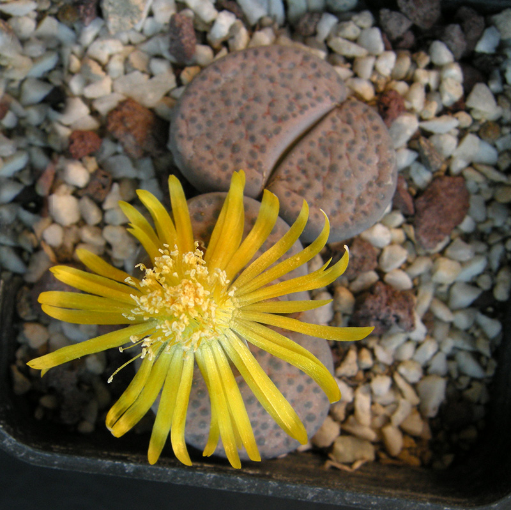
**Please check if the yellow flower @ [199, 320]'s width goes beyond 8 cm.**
No.

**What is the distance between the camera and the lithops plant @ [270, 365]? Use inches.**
3.2 in.

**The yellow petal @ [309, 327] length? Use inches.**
0.5 in.

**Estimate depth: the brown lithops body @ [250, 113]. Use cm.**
8.7 cm.

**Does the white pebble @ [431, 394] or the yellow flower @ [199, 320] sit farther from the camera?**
The white pebble.

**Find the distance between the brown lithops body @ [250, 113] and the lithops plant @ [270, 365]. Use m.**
0.028 m.

